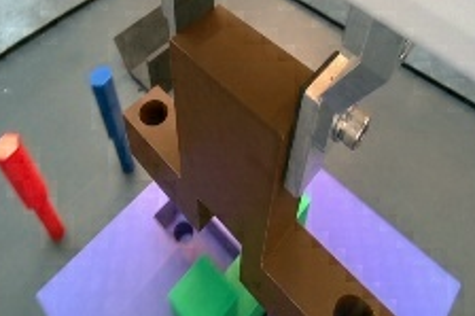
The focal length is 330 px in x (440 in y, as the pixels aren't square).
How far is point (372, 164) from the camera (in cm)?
36.9
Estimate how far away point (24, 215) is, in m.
0.359
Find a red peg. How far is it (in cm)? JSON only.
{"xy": [9, 153], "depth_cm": 26.4}
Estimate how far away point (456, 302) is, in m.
0.293
